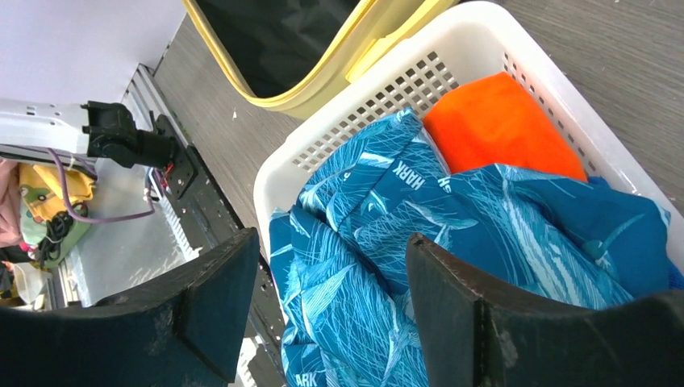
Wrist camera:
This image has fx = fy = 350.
1. Ignoring the half of the frame that the part of the white perforated basket at pixel <473, 43> is missing from, which half remains to look at, right or left?
right
2. If the white perforated basket at pixel <473, 43> were pushed a little toward the right edge of the frame, would it get farther from the centre?
yes
